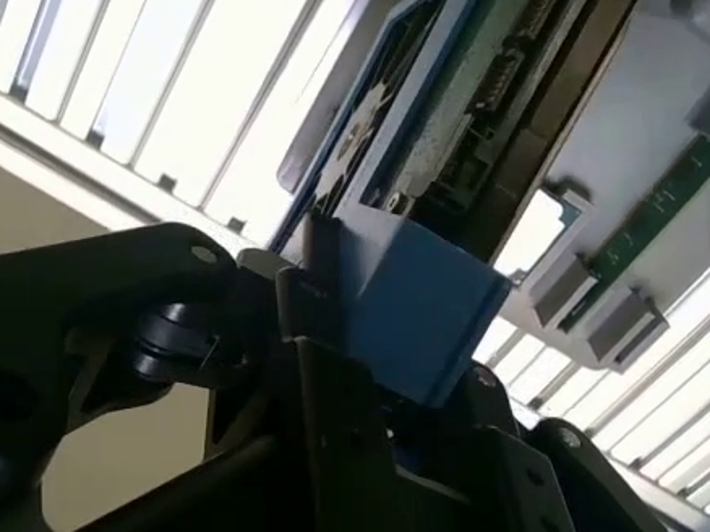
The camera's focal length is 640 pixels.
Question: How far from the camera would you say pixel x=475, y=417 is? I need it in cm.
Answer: 11.6 cm

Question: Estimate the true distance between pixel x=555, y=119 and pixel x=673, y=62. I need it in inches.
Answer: 7.2 in

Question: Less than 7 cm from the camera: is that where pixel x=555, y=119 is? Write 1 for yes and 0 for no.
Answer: 0

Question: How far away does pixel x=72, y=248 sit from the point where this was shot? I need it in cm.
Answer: 9.8 cm

